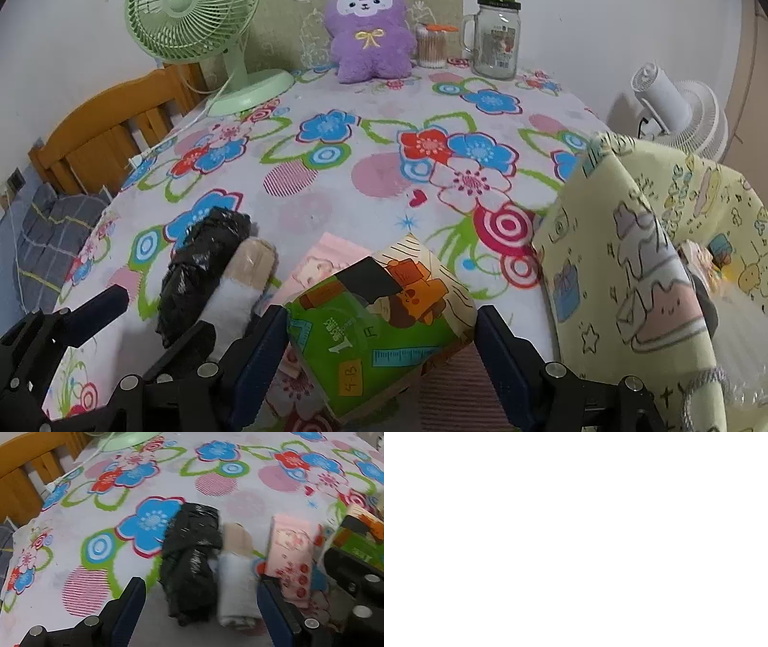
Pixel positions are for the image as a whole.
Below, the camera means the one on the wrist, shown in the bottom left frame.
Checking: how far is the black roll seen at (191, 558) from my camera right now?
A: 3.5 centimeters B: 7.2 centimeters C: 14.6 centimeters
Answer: C
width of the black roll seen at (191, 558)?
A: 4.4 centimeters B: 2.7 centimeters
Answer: A
